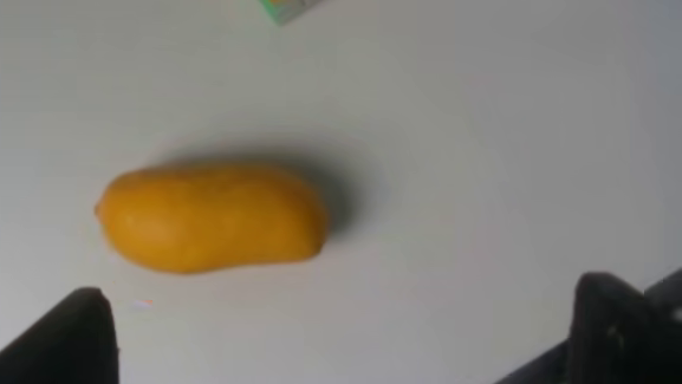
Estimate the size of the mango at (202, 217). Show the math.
Real size ≈ 11.9 cm
Opposite edges: (102, 226), (324, 208)
Apparent size = √((324 - 102)² + (226 - 208)²) = 223 px
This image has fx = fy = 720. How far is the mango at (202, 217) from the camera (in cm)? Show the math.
Depth = focal length · real size / apparent size = 720 · 11.9 / 223 = 38.4 cm
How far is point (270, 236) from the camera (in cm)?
37.0
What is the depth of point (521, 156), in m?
0.430
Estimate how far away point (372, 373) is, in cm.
41.1
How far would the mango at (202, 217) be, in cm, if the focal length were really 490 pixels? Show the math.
Depth = focal length · real size / apparent size = 490 · 11.9 / 223 = 26.1 cm
